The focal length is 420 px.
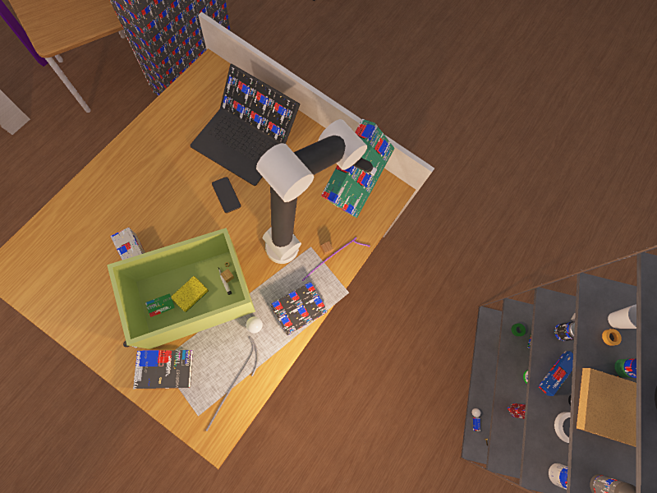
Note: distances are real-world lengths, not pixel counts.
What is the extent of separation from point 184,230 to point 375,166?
0.75 meters

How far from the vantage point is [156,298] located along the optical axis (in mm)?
1450

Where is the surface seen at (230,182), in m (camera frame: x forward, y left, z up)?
(1.656, 0.386, 0.250)

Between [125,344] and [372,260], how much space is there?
1.29m

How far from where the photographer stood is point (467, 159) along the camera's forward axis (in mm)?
2529

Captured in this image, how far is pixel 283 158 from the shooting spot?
0.98 meters

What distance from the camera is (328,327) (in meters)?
2.16

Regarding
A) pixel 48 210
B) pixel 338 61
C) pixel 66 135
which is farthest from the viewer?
pixel 338 61

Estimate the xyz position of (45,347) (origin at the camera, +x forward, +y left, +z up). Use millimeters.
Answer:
(2006, 1348, -483)

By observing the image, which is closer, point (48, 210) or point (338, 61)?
point (48, 210)

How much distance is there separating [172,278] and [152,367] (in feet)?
1.04

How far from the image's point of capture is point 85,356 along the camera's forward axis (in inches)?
56.40

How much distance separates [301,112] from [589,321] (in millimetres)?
1348

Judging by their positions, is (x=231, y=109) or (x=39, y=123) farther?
(x=39, y=123)

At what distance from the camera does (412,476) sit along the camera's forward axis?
2004 millimetres

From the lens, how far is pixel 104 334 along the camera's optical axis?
1459mm

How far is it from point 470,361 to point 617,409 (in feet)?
2.88

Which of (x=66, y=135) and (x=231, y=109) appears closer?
(x=231, y=109)

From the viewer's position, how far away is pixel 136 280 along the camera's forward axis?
150.6cm

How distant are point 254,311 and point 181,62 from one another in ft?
4.96

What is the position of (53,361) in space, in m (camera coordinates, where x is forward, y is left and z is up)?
(1.993, 1.301, -0.542)

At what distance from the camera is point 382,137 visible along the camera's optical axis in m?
1.44

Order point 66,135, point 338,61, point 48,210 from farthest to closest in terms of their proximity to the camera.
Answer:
point 338,61 > point 66,135 > point 48,210
